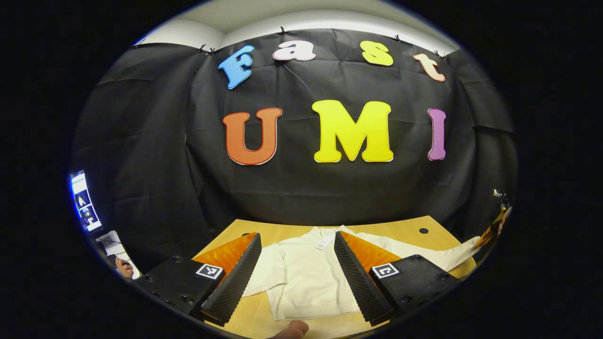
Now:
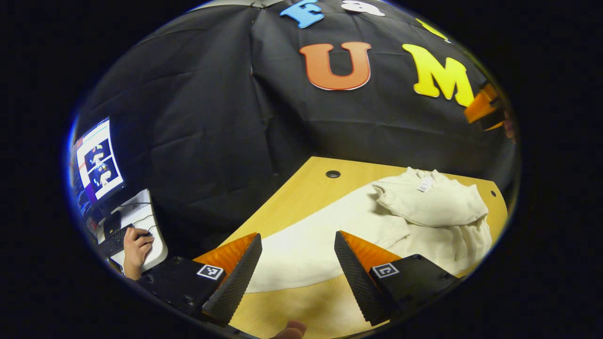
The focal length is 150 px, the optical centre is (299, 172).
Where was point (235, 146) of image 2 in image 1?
[176, 207]
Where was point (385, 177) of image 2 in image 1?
[287, 239]
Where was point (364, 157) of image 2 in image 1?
[277, 220]
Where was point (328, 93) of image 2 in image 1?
[242, 167]
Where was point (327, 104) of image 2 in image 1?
[241, 176]
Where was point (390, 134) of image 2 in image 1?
[294, 201]
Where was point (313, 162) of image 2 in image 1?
[236, 225]
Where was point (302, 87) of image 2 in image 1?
[223, 160]
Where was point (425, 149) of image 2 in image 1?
[330, 210]
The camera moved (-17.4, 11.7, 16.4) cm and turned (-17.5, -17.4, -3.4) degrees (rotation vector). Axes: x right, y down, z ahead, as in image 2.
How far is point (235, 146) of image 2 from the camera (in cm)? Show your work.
Match in image 1: (176, 207)
Lens distortion: too large to triangulate
Depth by eye ~ 70.6 cm
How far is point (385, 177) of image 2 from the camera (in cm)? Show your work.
Match in image 1: (287, 239)
Lens distortion: too large to triangulate
Depth by eye ~ 47.2 cm
